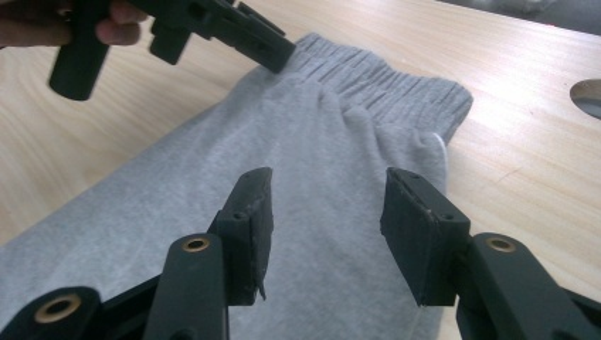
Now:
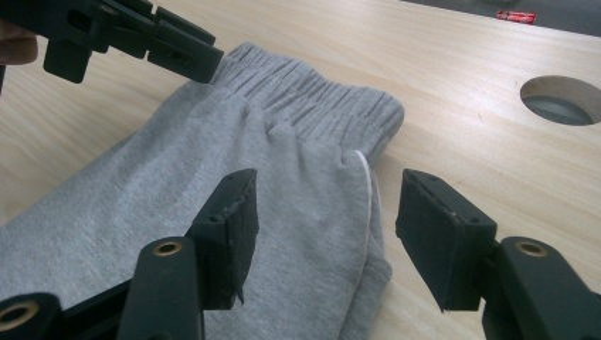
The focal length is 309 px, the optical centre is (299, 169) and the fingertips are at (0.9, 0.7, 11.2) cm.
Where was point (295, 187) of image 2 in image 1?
[377, 162]
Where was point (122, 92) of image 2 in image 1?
[182, 75]
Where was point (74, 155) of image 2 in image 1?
[142, 130]
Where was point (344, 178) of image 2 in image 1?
[424, 156]
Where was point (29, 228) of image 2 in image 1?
[112, 193]
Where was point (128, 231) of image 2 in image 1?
[214, 197]
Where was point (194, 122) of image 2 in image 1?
[269, 103]
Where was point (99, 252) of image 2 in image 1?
[191, 214]
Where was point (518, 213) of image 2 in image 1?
[573, 200]
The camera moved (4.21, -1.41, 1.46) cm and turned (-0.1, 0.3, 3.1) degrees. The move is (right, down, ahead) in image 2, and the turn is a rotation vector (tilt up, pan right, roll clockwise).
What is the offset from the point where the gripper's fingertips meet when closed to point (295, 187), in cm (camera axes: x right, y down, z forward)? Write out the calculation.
In image 1: (377, 162)
Lens distortion: small
Without the rotation = (377, 162) rotated by (0.1, -0.3, -3.1) degrees = (375, 157)
Shift in x = 375 − 295 = 80 px
Pixels from centre = 375 − 299 = 76 px
Depth = (focal length × move right − pixels from centre × move ahead) / shift = (309 × 4.21 − 76 × 1.46) / 80 = (1300.89 − 110.96) / 80 = 1189.93 / 80 = 14.9 cm
Right of the camera = (x − centre x) × depth / focal length = (295 − 299) × 14.9 / 309 = -0.2 cm
Down from the camera = (y − centre y) × depth / focal length = (187 − 169) × 14.9 / 309 = 0.9 cm
From the fingertips = (right, down, depth) − fingertips = (-0.2, 0.9, 14.9) − (0.9, 0.7, 11.2) = (-1.1, 0.2, 3.7) cm
Between the fingers? no
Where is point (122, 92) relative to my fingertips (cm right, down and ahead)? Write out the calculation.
In image 1: (182, 75)
Lens distortion: small
Without the rotation = (182, 75) rotated by (0.1, -0.3, -3.1) degrees = (175, 81)
Shift in x = 175 − 122 = 53 px
Pixels from centre = 175 − 299 = -124 px
Depth = (focal length × move right − pixels from centre × move ahead) / shift = (309 × 4.21 − (-124) × 1.46) / 53 = (1300.89 − (-181.04)) / 53 = 1481.93 / 53 = 28.0 cm
Right of the camera ≈ -16.3 cm
Down from the camera ≈ -7.0 cm
From the fingertips = (right, down, depth) − fingertips = (-16.3, -7.0, 28.0) − (0.9, 0.7, 11.2) = (-17.2, -7.7, 16.8) cm
Between the fingers? no
